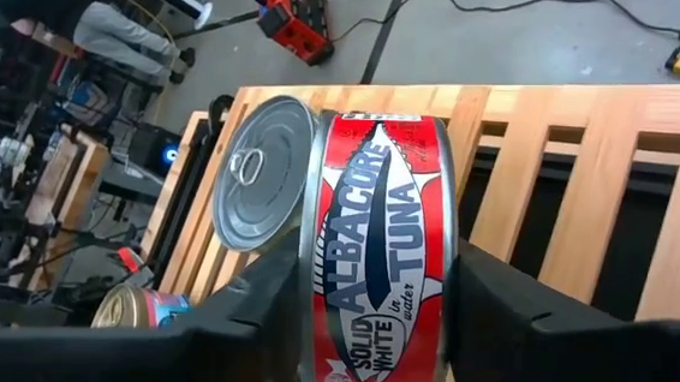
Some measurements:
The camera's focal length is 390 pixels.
<question>The spot at (678, 136) nearer to the lens than the spot at (99, 106)? (yes/no)</question>
<answer>Yes</answer>
<question>The red-labelled tuna can located at (376, 224) nearer to the lens than the spot at (615, 191)? (yes/no)</question>
<answer>Yes</answer>
<question>The spot at (464, 311) nearer to the lens than the spot at (170, 221)? (yes/no)</question>
<answer>Yes</answer>
<question>The spot at (405, 262) nearer to the lens than the spot at (491, 115)? (yes/no)</question>
<answer>Yes</answer>
<question>distance from the spot at (99, 106) to the red-labelled tuna can located at (376, 224), in inches?</question>
<answer>175.7</answer>
<question>How far is the spot at (405, 262) from the spot at (678, 136), in inches?</question>
<answer>3.8</answer>
